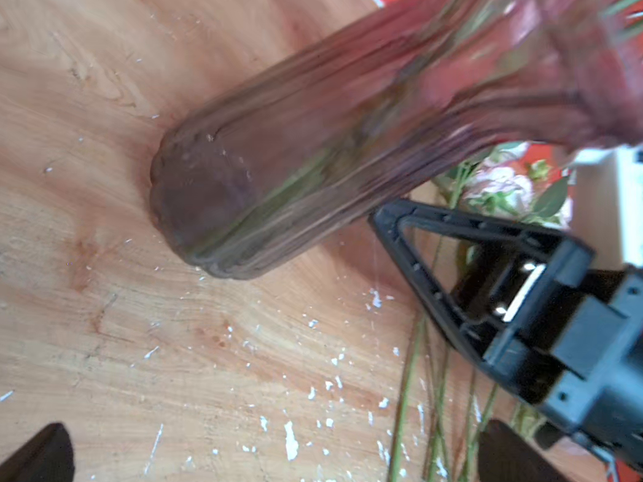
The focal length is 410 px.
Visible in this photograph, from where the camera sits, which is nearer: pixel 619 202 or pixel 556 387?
pixel 556 387

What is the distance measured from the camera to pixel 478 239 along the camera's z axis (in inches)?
8.04

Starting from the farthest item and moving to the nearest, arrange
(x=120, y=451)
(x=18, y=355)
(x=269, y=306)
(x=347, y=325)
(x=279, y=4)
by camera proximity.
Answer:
(x=279, y=4) > (x=347, y=325) > (x=269, y=306) > (x=120, y=451) > (x=18, y=355)

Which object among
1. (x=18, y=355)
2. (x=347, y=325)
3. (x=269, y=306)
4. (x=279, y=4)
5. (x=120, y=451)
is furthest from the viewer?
(x=279, y=4)

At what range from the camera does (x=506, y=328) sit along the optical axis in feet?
0.622

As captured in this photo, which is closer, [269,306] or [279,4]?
[269,306]

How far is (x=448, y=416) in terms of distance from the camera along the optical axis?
415 millimetres

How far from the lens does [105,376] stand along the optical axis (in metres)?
0.197

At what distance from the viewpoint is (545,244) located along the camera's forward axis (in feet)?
0.640

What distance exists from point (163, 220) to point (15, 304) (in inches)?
3.23

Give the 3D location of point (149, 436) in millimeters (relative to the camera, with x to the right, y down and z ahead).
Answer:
(-88, 92, 208)

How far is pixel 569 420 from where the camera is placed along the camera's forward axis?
176 mm

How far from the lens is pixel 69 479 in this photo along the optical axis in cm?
9.6

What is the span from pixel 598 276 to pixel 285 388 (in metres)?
0.183

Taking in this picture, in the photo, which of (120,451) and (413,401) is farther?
(413,401)

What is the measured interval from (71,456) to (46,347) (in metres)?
0.108

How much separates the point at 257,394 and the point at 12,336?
14.1 cm

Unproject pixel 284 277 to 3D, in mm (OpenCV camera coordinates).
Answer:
(-28, 24, 300)

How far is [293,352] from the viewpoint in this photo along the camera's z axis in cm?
29.2

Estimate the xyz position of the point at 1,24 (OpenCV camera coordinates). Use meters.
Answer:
(-0.167, -0.106, 0.190)

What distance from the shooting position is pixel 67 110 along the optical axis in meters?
0.207

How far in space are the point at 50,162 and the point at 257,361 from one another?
0.163m
